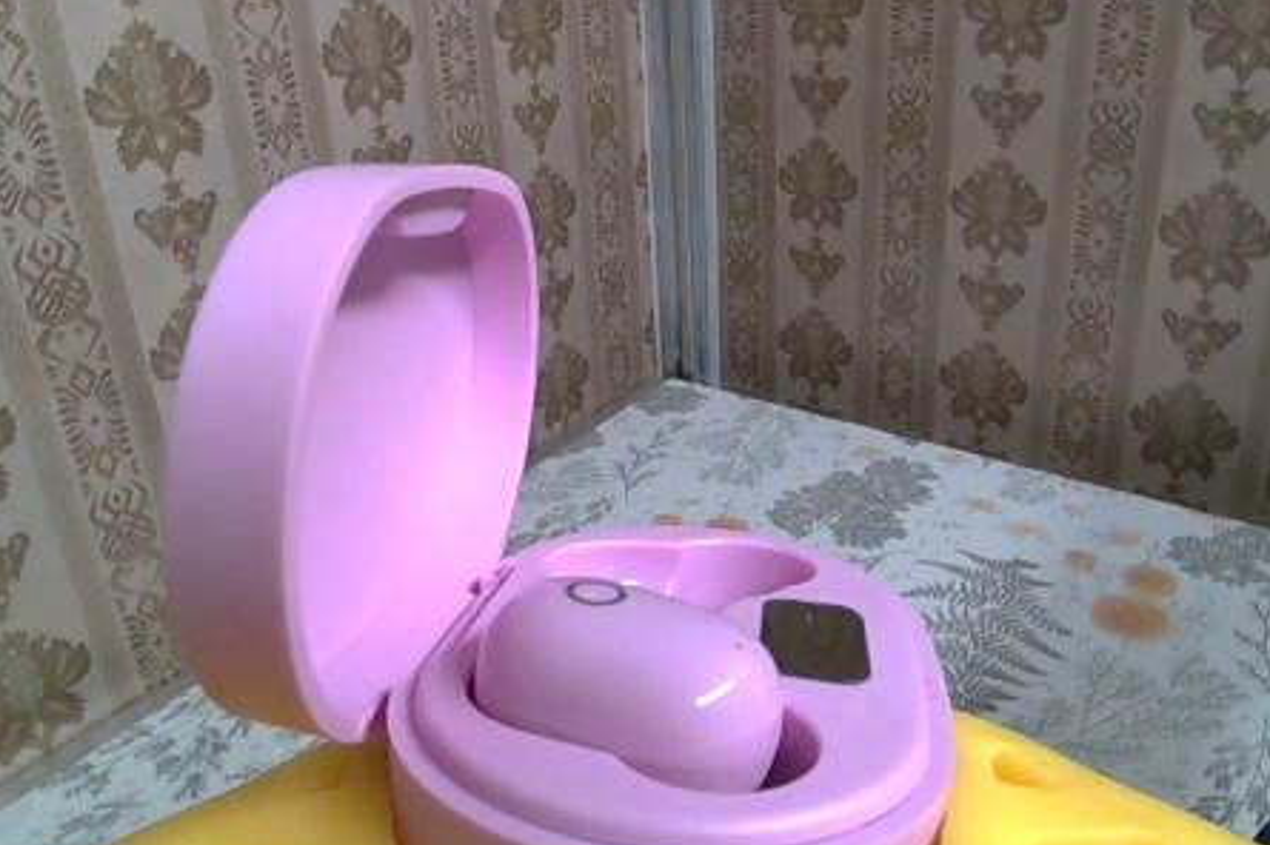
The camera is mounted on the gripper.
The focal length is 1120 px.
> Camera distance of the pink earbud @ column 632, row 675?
around 2.8 inches
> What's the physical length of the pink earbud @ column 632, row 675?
around 0.8 inches
